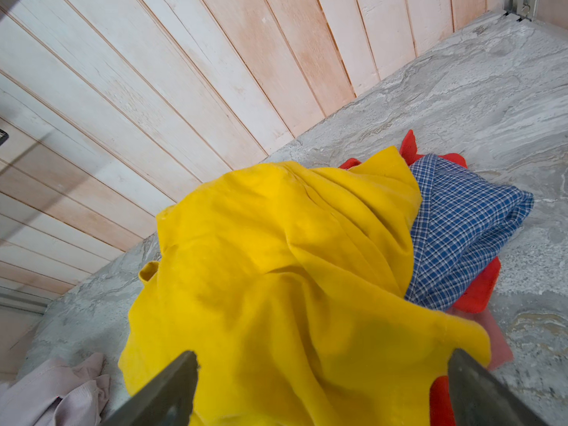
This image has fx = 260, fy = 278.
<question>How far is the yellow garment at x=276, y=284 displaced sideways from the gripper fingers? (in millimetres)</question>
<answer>left: 25</answer>
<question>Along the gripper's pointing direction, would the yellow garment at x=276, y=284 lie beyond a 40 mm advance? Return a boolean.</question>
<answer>true</answer>
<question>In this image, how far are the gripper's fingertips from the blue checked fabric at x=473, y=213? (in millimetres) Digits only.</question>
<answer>172</answer>
